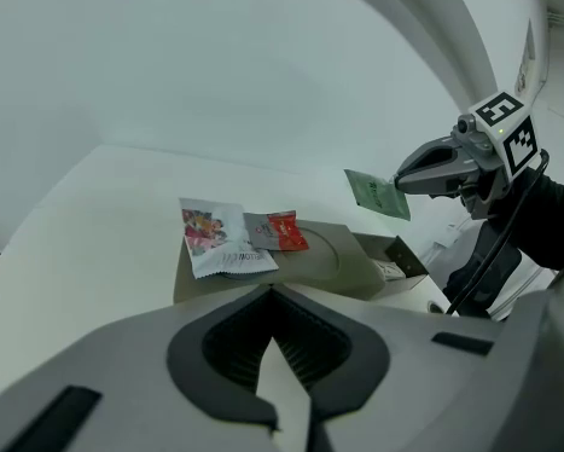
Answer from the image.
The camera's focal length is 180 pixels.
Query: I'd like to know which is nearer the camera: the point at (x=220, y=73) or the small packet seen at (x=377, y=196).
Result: small packet seen at (x=377, y=196)
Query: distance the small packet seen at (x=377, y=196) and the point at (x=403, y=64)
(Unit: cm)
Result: 61
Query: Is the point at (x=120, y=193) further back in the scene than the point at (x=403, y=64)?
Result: No
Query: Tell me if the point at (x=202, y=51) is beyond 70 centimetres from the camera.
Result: No
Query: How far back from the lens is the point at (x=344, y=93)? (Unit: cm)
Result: 44
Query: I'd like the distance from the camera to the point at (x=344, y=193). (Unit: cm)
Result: 61
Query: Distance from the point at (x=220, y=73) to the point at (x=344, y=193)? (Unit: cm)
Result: 52
